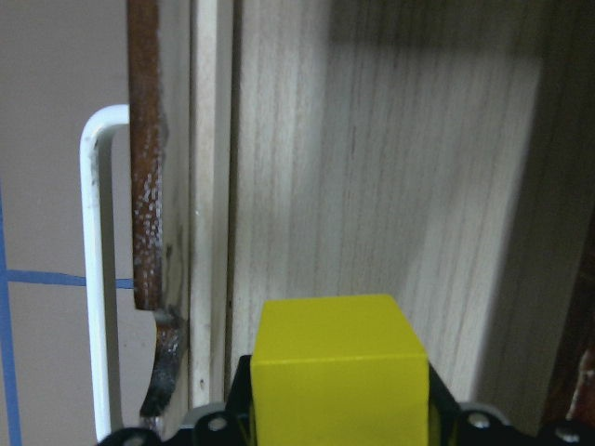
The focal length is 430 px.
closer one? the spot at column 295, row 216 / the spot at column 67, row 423 the spot at column 295, row 216
